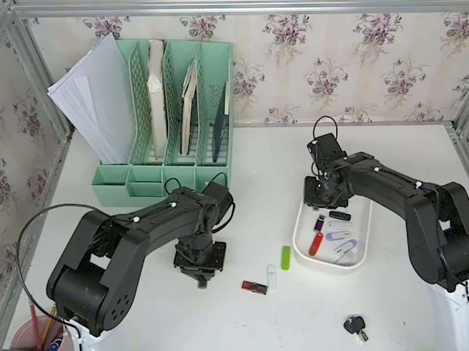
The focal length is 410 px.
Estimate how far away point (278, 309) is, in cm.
89.1
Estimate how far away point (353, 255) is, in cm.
96.2
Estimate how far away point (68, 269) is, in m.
0.518
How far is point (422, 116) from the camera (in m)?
1.271
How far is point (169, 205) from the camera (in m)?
0.647
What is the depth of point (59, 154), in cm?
122.0
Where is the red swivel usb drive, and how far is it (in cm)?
(258, 288), 90.5 cm
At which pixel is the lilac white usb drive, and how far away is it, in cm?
(351, 245), 97.1 cm
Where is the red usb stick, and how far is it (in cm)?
(313, 249), 96.0 cm
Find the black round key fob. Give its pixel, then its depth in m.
(355, 325), 0.830 m
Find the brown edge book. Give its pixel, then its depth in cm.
(188, 99), 99.9 cm
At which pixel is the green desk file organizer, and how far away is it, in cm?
(180, 105), 101.6 cm
